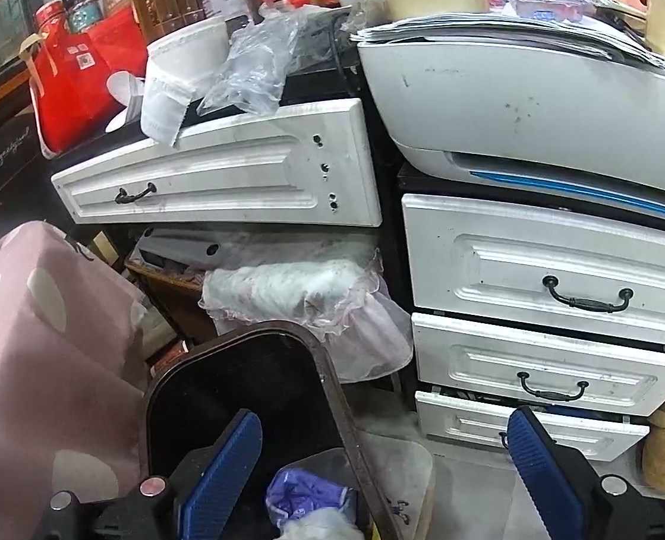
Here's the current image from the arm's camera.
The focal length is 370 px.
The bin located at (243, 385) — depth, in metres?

Approximately 0.40 metres

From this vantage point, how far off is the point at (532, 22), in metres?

Approximately 0.18 metres

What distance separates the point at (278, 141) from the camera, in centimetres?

Approximately 36 centimetres

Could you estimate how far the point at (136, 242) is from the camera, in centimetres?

Approximately 87 centimetres

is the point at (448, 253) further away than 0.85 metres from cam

No

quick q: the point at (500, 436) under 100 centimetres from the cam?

Yes

